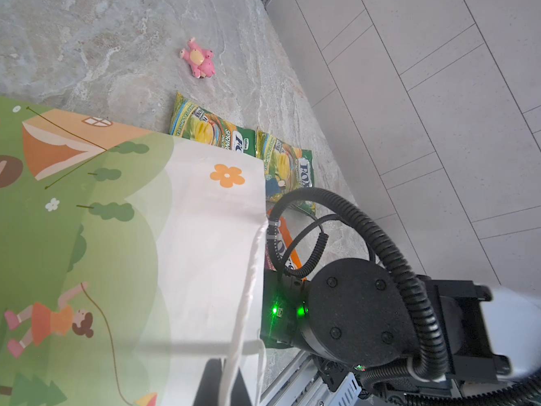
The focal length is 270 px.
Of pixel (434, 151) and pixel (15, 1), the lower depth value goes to pixel (15, 1).
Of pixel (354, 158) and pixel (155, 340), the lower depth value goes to pixel (155, 340).
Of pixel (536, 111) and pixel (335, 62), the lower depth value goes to pixel (536, 111).
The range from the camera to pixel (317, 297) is 18.1 centimeters.
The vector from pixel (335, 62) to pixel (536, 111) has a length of 37.8 centimeters.
